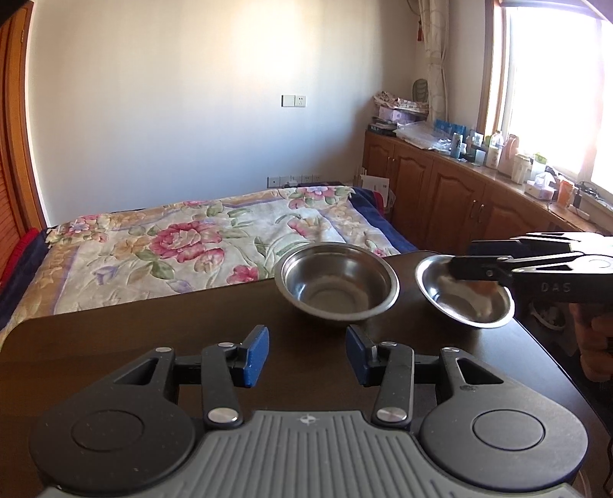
How much deeper does point [183, 63] sit in the image than the deep bowl at pixel [337, 285]? In cm, please.
=> ~97.8 cm.
distance from camera to point [345, 70]? In cm, please.
=> ~168.9 cm.
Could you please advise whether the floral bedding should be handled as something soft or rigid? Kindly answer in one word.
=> Soft
What's the distance between the deep bowl at pixel [337, 285] and point [424, 310]? In cm, please.
=> ~11.1 cm.
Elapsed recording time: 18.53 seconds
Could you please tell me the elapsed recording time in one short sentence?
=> The elapsed recording time is 18.53 seconds.
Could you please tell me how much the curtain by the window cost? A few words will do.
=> Sorry, I can't tell its price.
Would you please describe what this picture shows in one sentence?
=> A gripper reaches over a dark tabletop holding two shiny metal bowls, with a floral-covered bed, wooden cabinets and a bright window behind.
Is point [404, 189] less than 400 cm from the camera? (Y/N)
=> Y.
